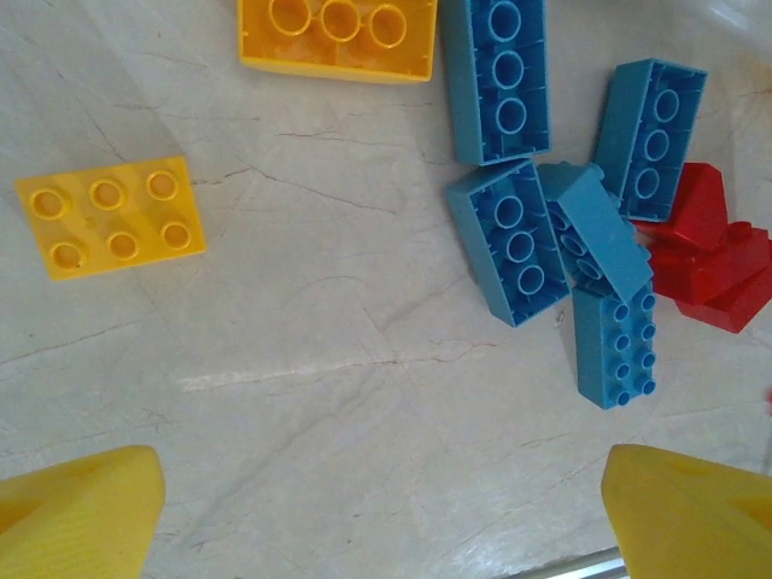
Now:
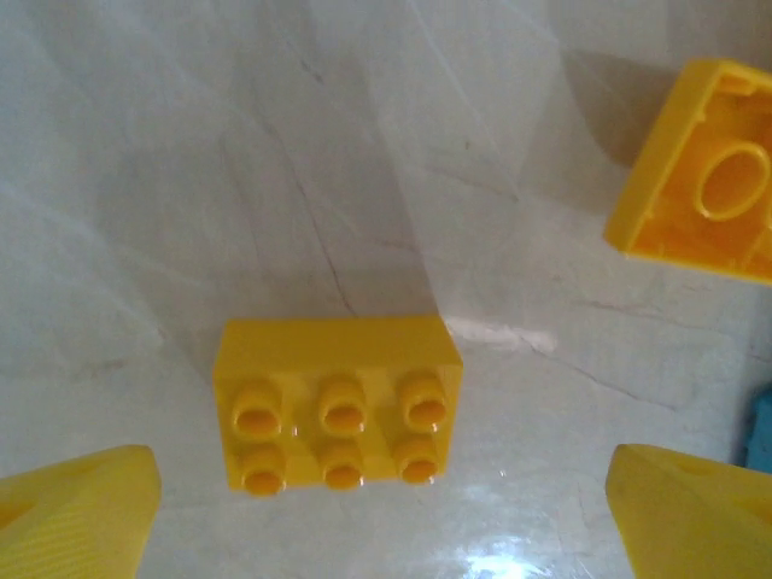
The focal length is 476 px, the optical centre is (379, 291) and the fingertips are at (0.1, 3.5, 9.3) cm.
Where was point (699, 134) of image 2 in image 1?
out of view
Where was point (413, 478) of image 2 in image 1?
[173, 241]
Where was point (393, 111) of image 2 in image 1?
[105, 20]
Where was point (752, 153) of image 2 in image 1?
out of view
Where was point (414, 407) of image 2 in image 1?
[151, 180]
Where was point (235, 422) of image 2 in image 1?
[32, 206]
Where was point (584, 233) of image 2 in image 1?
[260, 81]
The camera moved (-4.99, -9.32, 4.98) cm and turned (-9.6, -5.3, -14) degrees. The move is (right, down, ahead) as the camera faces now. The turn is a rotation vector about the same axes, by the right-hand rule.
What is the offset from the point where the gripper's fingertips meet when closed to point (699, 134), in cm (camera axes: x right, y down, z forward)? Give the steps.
Match in image 1: out of view, so can't triangulate
Depth by eye ≈ 7.5 cm
Right of the camera = (x − centre x) × depth ÷ focal length = (699 − 379) × 7.5 ÷ 476 = 5.0 cm
Down from the camera = (y − centre y) × depth ÷ focal length = (134 − 291) × 7.5 ÷ 476 = -2.5 cm
Offset = (right, down, depth) − fingertips = (5.0, -2.5, 7.5) − (0.1, 3.5, 9.3) = (4.9, -6.0, -1.8) cm
Between the fingers? no
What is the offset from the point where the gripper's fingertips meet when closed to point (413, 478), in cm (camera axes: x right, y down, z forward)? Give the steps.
Match in image 1: (173, 241)
Lens distortion: small
Corrected for the turn = (173, 241) rotated by (9.6, 5.3, 14) degrees = (244, 118)
Disparity in y = 118 − 478 = -360 px
Pixels from centre = 118 − 291 = -173 px
Depth = (focal length × move down − pixels from centre × move ahead) ÷ disparity = (476 × (-9.32) − (-173) × 4.98) ÷ (-360) = (-4436.32 − (-861.54)) ÷ (-360) = -3574.78 ÷ (-360) = 9.9 cm
Right of the camera = (x − centre x) × depth ÷ focal length = (413 − 379) × 9.9 ÷ 476 = 0.7 cm
Down from the camera = (y − centre y) × depth ÷ focal length = (478 − 291) × 9.9 ÷ 476 = 3.9 cm
Offset = (right, down, depth) − fingertips = (0.7, 3.9, 9.9) − (0.1, 3.5, 9.3) = (0.6, 0.4, 0.6) cm
Between the fingers? yes
